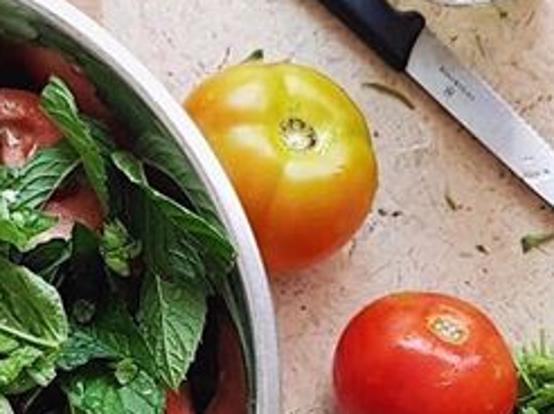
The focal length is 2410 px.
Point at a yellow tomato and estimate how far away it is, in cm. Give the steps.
Pixel: (289, 156)
Opposite edges: (242, 61), (336, 248)
Apparent size = sqrt((336 - 242)**2 + (248 - 61)**2) = 209 px
Physical size ~ 6.4 cm
Distance from the camera = focal length * physical size / apparent size = 2410 * 6.4 / 209 = 73.8 cm
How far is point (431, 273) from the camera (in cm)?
79.1
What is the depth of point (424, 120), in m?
0.79
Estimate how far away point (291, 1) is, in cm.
79.1
